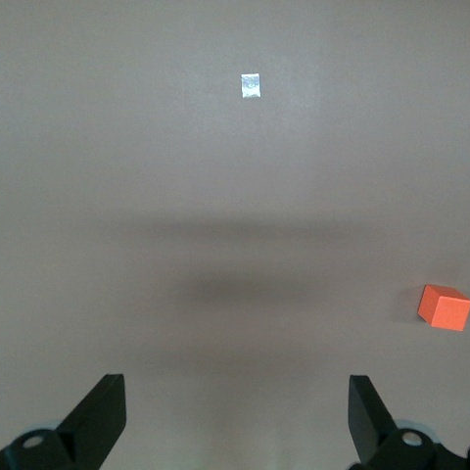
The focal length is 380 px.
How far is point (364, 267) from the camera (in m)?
0.572
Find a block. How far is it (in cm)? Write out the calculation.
Pixel: (446, 307)
Edges: (439, 327), (450, 287)
Size in the image = sqrt((450 - 439)**2 + (327 - 287)**2) = 41 px
Physical size ~ 6.2 cm
Depth = focal length * physical size / size in the image = 380 * 6.2 / 41 = 57.5 cm
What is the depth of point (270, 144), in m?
0.526
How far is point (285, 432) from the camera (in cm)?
63.2
